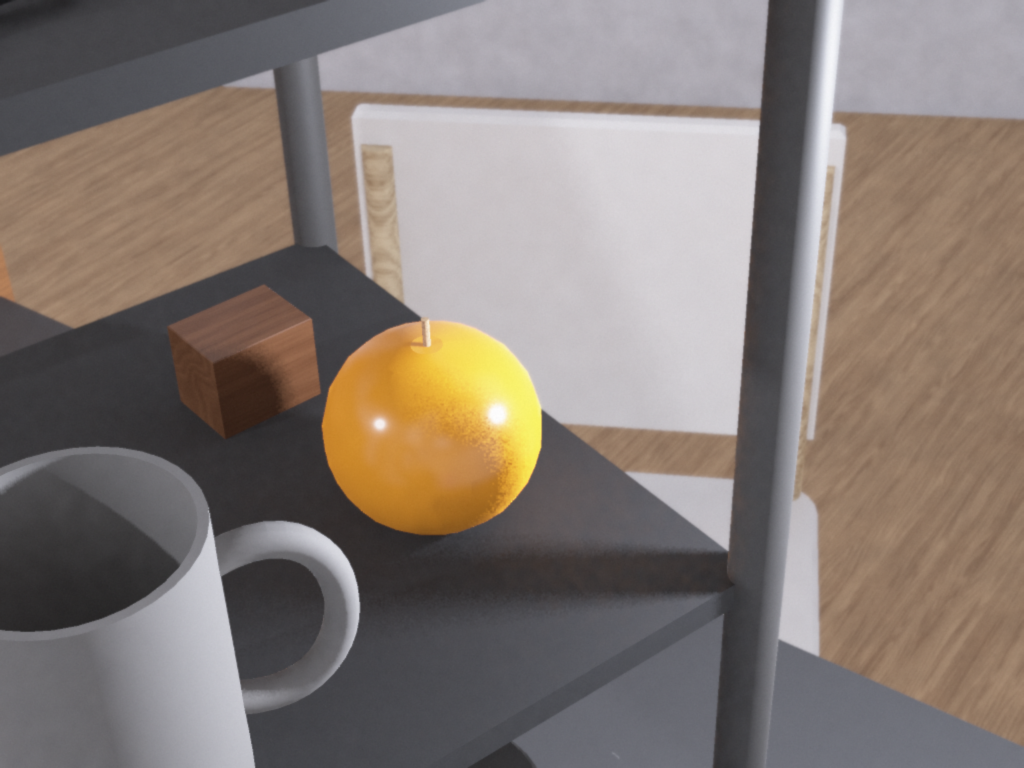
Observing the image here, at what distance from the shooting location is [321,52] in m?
0.326

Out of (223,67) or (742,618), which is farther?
(742,618)

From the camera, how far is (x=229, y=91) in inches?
132.13

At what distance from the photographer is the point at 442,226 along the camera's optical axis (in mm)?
1427

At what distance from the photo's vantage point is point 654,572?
0.529m

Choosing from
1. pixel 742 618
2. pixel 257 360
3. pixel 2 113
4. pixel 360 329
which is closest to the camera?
pixel 2 113

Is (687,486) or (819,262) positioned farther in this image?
(687,486)

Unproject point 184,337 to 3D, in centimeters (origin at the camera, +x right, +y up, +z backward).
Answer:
(-12.0, 1.7, -58.5)

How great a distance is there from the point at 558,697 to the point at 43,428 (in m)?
0.235

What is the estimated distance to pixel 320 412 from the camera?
605 millimetres

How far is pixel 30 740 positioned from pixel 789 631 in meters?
1.074

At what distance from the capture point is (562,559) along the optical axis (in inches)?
21.07

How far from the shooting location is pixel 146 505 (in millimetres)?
440

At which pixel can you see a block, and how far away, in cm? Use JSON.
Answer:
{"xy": [245, 360], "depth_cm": 58.1}

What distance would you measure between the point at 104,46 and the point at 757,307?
8.57 inches

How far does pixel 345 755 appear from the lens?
1.539 ft

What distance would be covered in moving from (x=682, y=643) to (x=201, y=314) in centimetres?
36.2

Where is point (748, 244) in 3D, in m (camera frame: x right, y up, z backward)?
(0.207, 0.122, -1.392)
